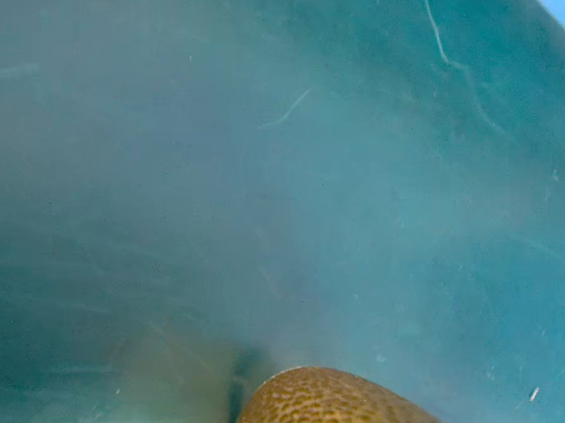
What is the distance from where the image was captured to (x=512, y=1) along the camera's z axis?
0.832 feet

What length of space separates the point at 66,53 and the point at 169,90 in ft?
0.099

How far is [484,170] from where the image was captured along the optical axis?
0.234 m

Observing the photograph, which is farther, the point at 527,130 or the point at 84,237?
the point at 527,130

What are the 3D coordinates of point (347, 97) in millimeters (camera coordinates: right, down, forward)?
(23, -39, 178)

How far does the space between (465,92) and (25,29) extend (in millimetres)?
190

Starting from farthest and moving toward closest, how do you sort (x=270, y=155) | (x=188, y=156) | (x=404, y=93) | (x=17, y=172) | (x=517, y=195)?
1. (x=517, y=195)
2. (x=404, y=93)
3. (x=270, y=155)
4. (x=188, y=156)
5. (x=17, y=172)

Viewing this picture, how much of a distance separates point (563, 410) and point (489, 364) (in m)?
0.093

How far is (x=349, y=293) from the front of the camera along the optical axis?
0.172 metres

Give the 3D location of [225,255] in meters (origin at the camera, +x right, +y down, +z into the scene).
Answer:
(-0.020, 0.014, 0.138)

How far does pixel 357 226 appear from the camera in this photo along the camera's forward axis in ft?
0.582

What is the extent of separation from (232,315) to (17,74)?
0.294 feet

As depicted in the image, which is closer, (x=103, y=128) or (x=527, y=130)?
(x=103, y=128)

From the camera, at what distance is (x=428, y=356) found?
0.661ft

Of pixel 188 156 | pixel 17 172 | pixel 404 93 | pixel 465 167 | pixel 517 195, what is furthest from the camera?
pixel 517 195

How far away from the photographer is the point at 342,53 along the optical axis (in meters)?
0.177

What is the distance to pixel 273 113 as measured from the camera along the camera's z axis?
15.5cm

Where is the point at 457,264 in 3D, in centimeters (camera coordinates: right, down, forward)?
(8.1, 2.6, 21.8)

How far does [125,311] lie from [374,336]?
0.357ft

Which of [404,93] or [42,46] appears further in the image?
[404,93]

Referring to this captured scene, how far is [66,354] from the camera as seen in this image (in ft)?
0.338

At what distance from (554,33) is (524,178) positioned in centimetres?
7.7

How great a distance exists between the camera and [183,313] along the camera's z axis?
0.126 metres
